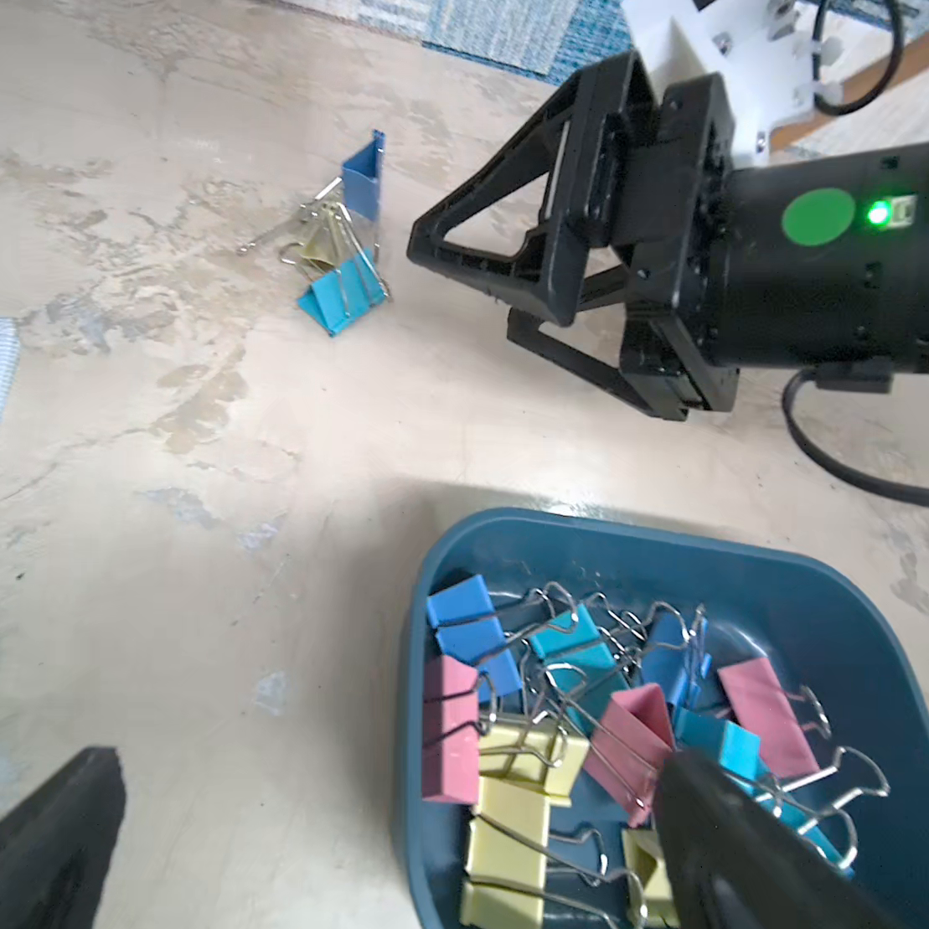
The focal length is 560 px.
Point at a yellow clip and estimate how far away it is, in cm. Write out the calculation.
Location: (508, 912)
Opposite edges: (466, 860), (545, 868)
Span in the image = sqrt((545 - 466)^2 + (868 - 860)^2) = 79 px
Real span: about 3.1 cm
Distance from the camera = focal length * real span / span in the image = 560 * 3.1 / 79 = 22.0 cm
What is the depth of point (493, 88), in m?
0.493
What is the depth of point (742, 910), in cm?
7.9
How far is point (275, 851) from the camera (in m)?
0.222
